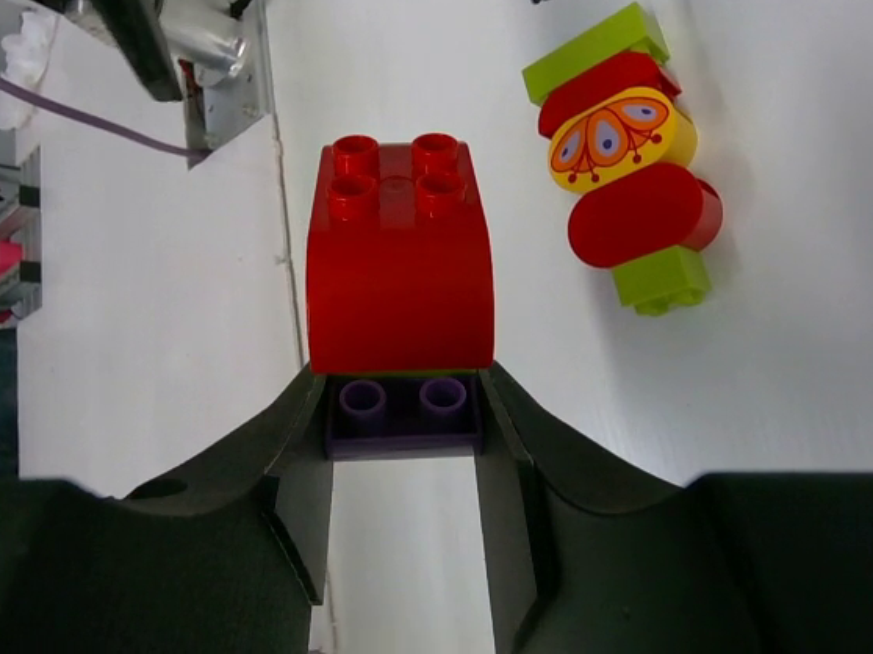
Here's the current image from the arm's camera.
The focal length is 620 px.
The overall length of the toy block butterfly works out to 2.5in.
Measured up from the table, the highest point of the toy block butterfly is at 1.2in.
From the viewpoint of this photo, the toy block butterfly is 10.9in away.
